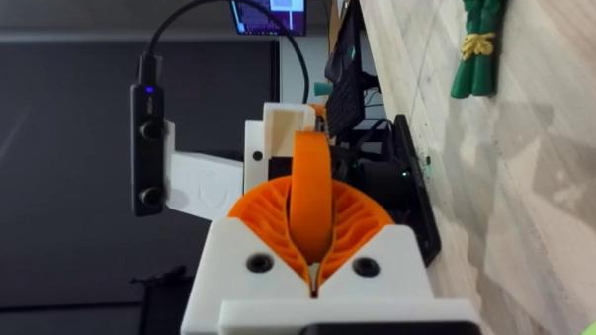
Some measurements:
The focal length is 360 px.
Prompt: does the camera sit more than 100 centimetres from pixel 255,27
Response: Yes

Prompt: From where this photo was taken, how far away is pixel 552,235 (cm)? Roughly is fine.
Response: 22 centimetres

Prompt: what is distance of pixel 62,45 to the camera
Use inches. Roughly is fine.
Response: 95 inches

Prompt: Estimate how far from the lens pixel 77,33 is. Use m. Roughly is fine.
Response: 2.33 metres

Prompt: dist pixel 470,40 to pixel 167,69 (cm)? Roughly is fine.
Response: 249 centimetres

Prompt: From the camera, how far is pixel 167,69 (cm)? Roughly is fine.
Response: 246 centimetres

